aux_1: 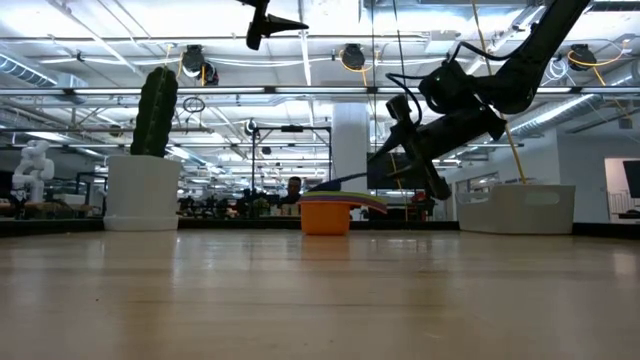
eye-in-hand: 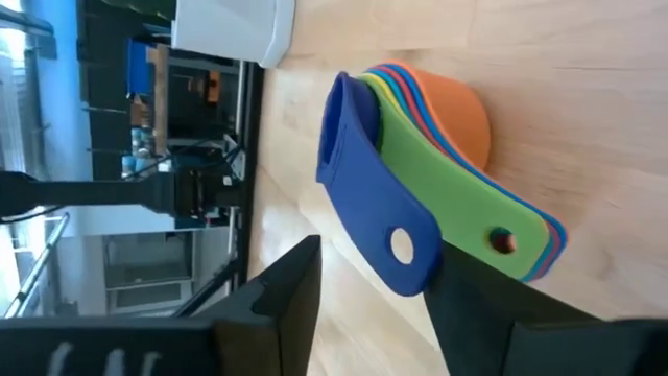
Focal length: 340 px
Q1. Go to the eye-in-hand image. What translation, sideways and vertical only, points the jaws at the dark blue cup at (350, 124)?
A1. Left: 0.005 m and up: 0.035 m.

